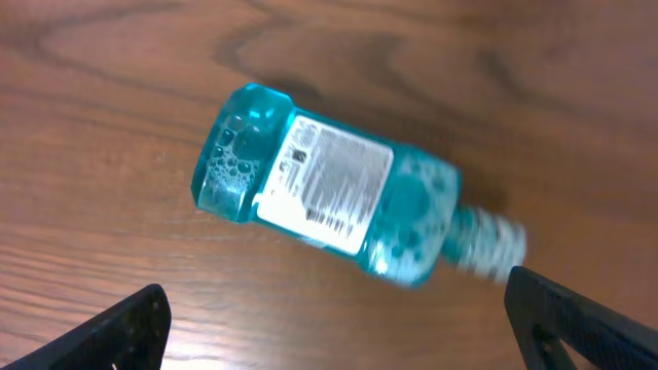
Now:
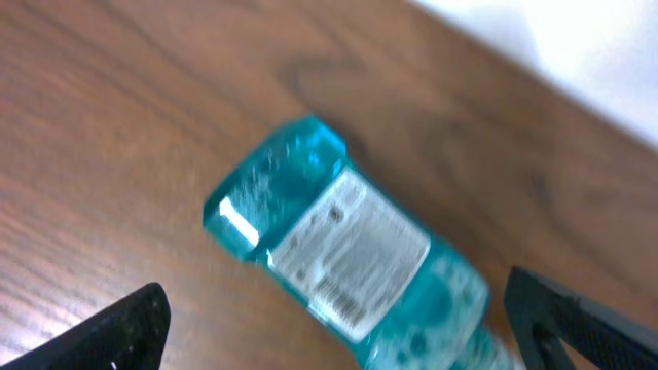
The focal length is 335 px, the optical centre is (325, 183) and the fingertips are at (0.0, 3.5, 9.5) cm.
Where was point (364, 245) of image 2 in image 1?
[332, 171]
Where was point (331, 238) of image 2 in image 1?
[301, 176]
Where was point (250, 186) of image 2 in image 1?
[219, 159]
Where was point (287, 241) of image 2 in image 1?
[266, 192]
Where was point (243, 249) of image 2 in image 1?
[234, 212]
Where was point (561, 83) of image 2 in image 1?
out of view
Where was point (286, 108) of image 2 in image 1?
[236, 84]
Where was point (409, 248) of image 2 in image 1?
[374, 160]
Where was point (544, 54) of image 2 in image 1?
out of view
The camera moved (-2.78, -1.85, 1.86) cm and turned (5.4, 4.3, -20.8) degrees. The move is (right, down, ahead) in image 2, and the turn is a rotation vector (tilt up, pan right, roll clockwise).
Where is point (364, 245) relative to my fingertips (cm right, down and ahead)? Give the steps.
In image 1: (332, 171)
Lens distortion: small
With the camera's turn undone = (332, 171) rotated by (-5.4, -4.3, 20.8) degrees = (305, 201)
Shift in x = 305 - 364 = -59 px
Pixels from centre = 305 - 325 = -20 px
Depth = (focal length · move right - pixels from centre · move ahead) / shift = (335 · (-2.78) - (-20) · 1.86) / (-59) = (-931.3 - (-37.2)) / (-59) = -894.1 / (-59) = 15.2 cm
Right of the camera = (x - centre x) · depth / focal length = (364 - 325) · 15.2 / 335 = 1.8 cm
Down from the camera = (y - centre y) · depth / focal length = (245 - 183) · 15.2 / 335 = 2.8 cm
Offset = (right, down, depth) - fingertips = (1.8, 2.8, 15.2) - (0.0, 3.5, 9.5) = (1.8, -0.7, 5.7) cm
Is that point where the fingertips would close? no
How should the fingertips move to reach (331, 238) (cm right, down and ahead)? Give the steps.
In image 1: (301, 176)
Lens distortion: small
With the camera's turn undone = (301, 176) rotated by (-5.4, -4.3, 20.8) degrees = (274, 194)
Shift in x = 274 - 331 = -57 px
Pixels from centre = 274 - 325 = -51 px
Depth = (focal length · move right - pixels from centre · move ahead) / shift = (335 · (-2.78) - (-51) · 1.86) / (-57) = (-931.3 - (-94.86)) / (-57) = -836.44 / (-57) = 14.7 cm
Right of the camera = (x - centre x) · depth / focal length = (331 - 325) · 14.7 / 335 = 0.3 cm
Down from the camera = (y - centre y) · depth / focal length = (238 - 183) · 14.7 / 335 = 2.4 cm
Offset = (right, down, depth) - fingertips = (0.3, 2.4, 14.7) - (0.0, 3.5, 9.5) = (0.3, -1.1, 5.2) cm
Is that point where the fingertips would close? no
